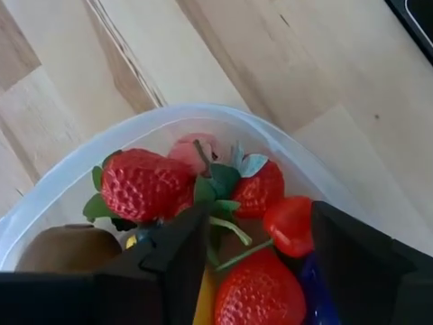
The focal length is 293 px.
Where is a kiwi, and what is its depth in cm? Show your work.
Position in the image: (62, 253)
Edge pixels: (25, 250), (120, 246)
Size in pixels = √((120 - 25)² + (250 - 246)²) = 95 px
Physical size ≈ 4.2 cm
Distance from the camera = focal length · physical size / size in pixels = 293 · 4.2 / 95 = 13.0 cm
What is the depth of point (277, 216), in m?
0.12
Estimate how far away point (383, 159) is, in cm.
14.6
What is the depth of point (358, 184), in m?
0.15
